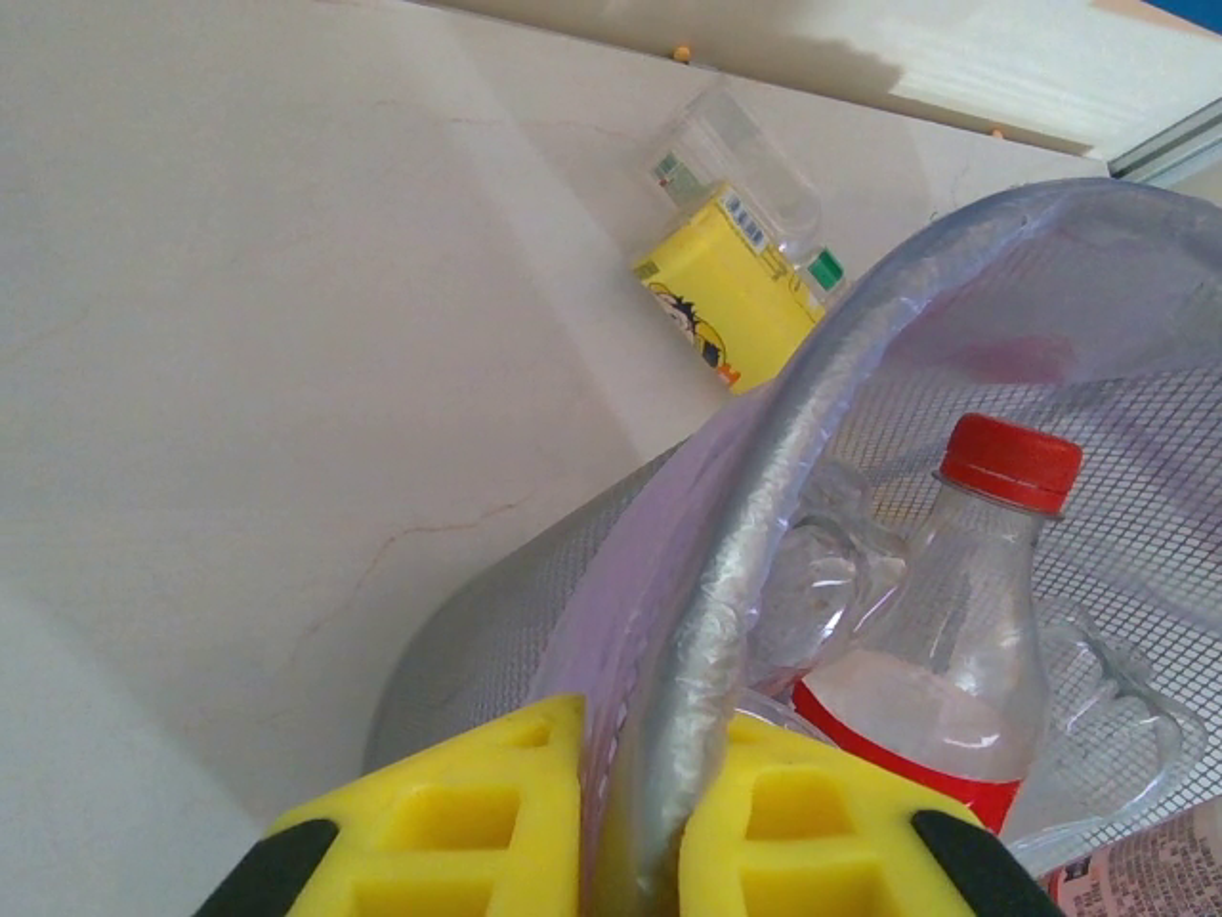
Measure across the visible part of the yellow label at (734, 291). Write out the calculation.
Actual size ≈ 6.2 cm
Endpoints: (684, 332), (781, 254)
Size in pixels = √((781 − 684)² + (332 − 254)²) = 124 px
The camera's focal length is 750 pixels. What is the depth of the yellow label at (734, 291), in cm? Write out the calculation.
Distance = focal length × actual size / size in pixels = 750 × 6.2 / 124 = 37.5 cm
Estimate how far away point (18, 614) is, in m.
0.266
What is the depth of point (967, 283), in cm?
10.0
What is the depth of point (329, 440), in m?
0.330
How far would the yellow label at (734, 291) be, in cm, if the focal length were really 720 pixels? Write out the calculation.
Distance = focal length × actual size / size in pixels = 720 × 6.2 / 124 = 36.0 cm
